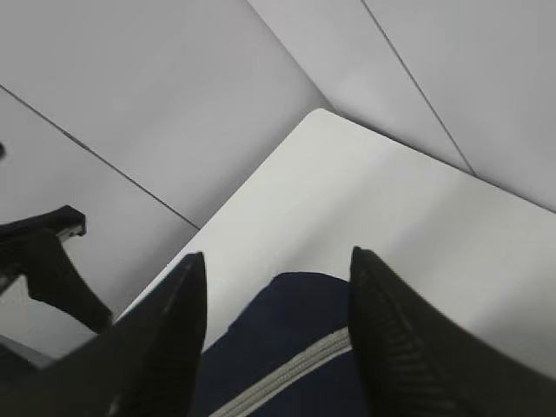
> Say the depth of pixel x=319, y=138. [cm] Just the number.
77.9
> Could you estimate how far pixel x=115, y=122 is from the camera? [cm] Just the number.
78.2
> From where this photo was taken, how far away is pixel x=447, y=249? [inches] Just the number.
17.6
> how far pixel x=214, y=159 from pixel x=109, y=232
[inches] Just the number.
10.3
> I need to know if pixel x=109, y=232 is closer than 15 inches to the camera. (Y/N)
N
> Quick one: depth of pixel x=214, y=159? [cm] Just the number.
87.7
